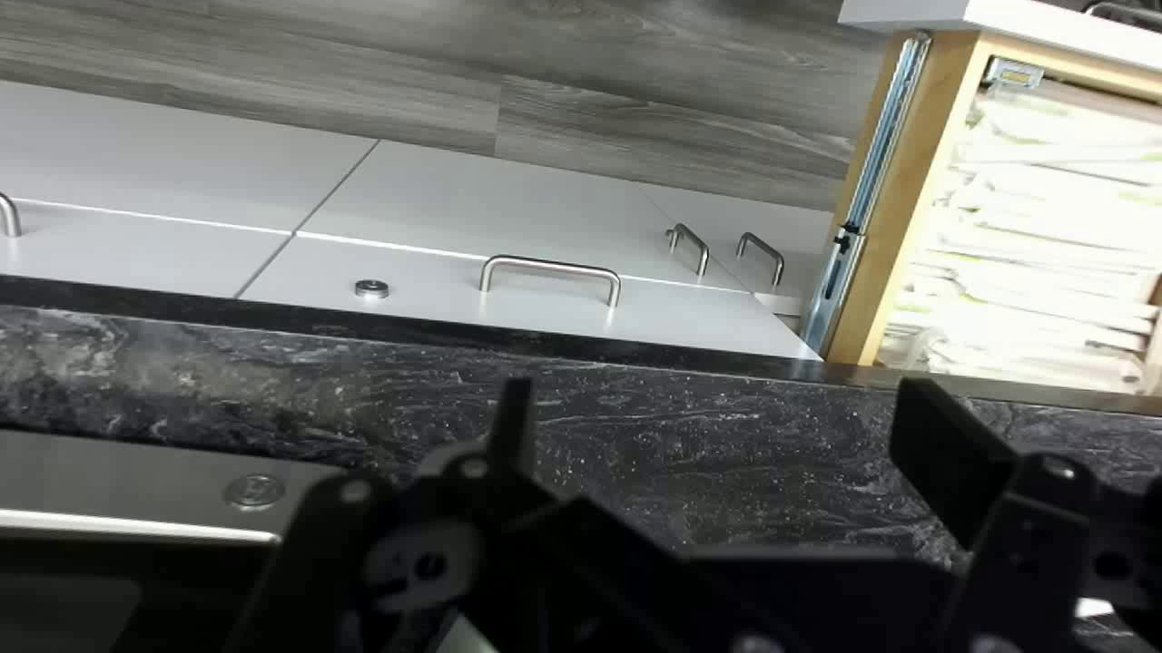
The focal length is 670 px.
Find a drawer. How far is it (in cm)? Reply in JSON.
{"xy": [667, 314], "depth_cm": 54.8}
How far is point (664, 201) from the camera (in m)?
1.020
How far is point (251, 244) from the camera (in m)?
0.514
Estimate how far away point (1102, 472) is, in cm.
51.3
